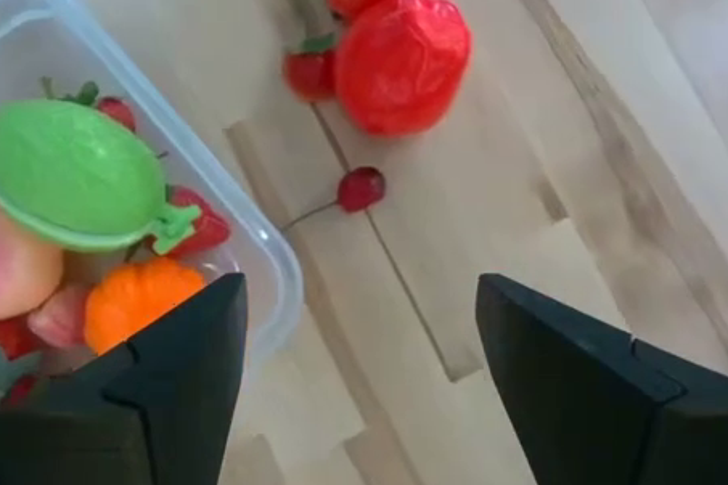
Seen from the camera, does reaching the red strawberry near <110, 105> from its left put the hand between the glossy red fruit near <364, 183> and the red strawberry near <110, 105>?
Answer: No.
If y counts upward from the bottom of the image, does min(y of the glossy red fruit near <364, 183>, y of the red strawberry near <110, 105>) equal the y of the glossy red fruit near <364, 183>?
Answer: Yes.
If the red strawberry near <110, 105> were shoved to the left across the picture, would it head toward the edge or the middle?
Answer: The edge.
